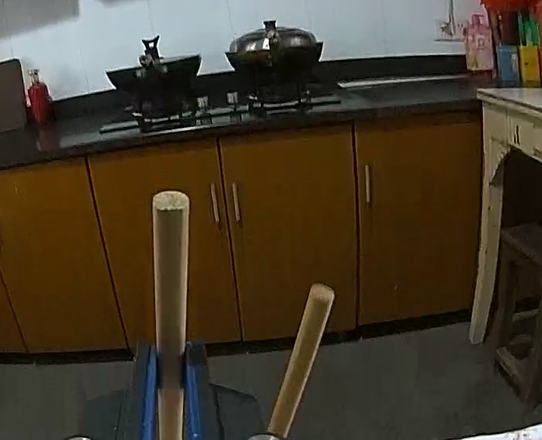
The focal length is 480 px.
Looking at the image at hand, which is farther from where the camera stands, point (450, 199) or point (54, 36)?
point (54, 36)

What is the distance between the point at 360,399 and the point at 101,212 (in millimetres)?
948

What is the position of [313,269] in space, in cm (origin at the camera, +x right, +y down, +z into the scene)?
(13.3, 15.2, 148.3)

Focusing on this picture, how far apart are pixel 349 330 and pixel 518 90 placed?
95.7 cm

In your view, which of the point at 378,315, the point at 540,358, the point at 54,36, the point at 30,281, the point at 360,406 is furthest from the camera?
the point at 54,36

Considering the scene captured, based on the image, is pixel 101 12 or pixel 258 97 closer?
pixel 258 97

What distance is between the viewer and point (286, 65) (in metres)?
1.46

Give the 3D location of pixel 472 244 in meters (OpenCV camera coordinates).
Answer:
(0.675, 0.076, 1.500)

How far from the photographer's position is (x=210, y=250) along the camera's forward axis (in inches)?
56.31

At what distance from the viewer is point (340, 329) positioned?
1.58 meters

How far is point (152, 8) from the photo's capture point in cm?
169.5

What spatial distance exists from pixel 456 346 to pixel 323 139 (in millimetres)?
819

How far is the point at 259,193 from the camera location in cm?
137.9

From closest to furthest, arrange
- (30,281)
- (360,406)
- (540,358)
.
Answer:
(540,358) → (360,406) → (30,281)

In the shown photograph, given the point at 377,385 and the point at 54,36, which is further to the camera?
the point at 54,36

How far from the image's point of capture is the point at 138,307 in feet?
4.87

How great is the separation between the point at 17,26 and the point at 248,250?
1.32 meters

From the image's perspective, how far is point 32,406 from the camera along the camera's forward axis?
1329mm

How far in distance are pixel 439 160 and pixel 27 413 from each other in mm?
1499

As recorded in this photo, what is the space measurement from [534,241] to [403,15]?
41.94 inches

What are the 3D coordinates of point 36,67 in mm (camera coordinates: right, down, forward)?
(-927, -638, 1723)

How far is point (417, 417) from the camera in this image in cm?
122.5

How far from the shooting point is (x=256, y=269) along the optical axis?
146.7 centimetres
